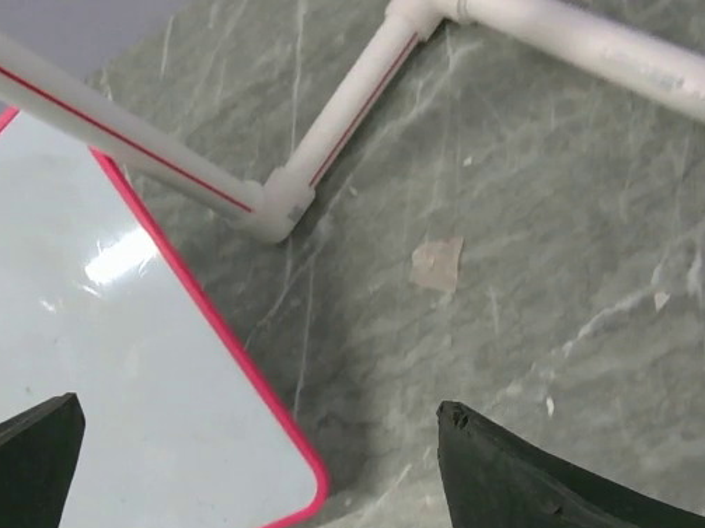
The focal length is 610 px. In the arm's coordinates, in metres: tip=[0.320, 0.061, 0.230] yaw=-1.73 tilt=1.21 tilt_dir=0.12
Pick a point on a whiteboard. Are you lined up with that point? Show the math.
Whiteboard: pixel (25, 300)
Going straight down, the gripper lands at: (507, 452)
Gap right in the image: about -0.232 m
Gap up in the image: about 0.089 m
Image right, in the arm's axes = (cos(yaw), sin(yaw)) = (cos(-1.73), sin(-1.73)) = (-0.159, -0.987)
Image up, in the arm's axes = (-sin(yaw), cos(yaw)) = (0.987, -0.159)
Move = gap right * image right + gap up * image up = -0.232 * (-0.159, -0.987) + 0.089 * (0.987, -0.159) = (0.125, 0.215) m
New position = tip + move = (0.320, 0.061) + (0.125, 0.215) = (0.445, 0.276) m
Distance to move = sqrt(0.125^2 + 0.215^2) = 0.249 m
Lined up (within 0.02 m)? 0.249 >= 0.02, so no
